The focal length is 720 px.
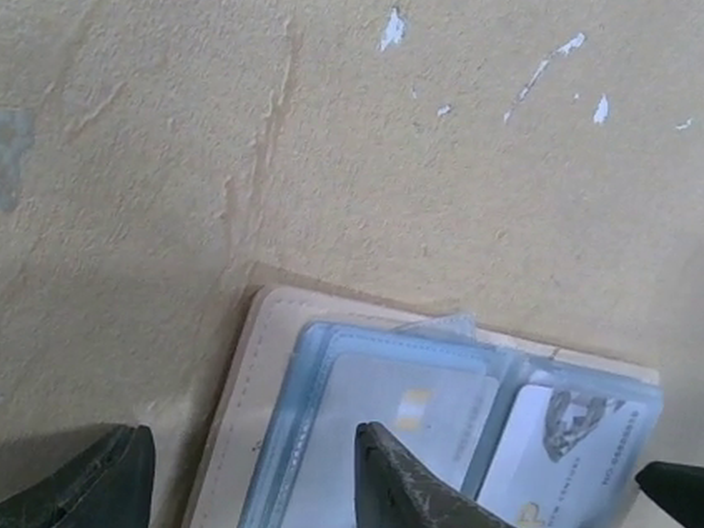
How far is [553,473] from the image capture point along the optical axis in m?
0.214

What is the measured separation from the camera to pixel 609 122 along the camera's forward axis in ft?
0.653

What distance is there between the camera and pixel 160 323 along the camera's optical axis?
0.466 ft

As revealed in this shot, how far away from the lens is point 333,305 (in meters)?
0.164

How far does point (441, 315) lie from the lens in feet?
0.606

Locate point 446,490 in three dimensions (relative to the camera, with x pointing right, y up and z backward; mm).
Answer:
(14, -33, -103)

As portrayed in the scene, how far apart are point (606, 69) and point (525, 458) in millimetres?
107

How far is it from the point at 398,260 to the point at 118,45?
7.9cm

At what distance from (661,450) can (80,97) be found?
0.770 ft

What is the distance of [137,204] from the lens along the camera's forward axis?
0.133 m

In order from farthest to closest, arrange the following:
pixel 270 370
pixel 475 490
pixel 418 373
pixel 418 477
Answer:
pixel 475 490
pixel 418 373
pixel 270 370
pixel 418 477

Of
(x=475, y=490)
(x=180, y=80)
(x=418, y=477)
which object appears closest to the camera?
(x=418, y=477)

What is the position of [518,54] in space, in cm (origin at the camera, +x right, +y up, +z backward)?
(3.8, 4.9, -17.5)

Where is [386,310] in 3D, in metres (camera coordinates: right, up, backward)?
(0.008, -0.011, -0.173)

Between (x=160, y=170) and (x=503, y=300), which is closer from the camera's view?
(x=160, y=170)

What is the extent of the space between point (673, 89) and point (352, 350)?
4.73 inches

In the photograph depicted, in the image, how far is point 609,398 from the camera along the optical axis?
0.718 feet

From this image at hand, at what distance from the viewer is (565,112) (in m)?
0.189

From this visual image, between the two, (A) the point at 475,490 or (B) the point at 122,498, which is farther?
(A) the point at 475,490

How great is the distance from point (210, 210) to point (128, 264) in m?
0.019

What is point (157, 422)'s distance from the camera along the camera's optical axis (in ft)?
0.484

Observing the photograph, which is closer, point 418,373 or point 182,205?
point 182,205

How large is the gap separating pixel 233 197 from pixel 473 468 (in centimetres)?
10.5
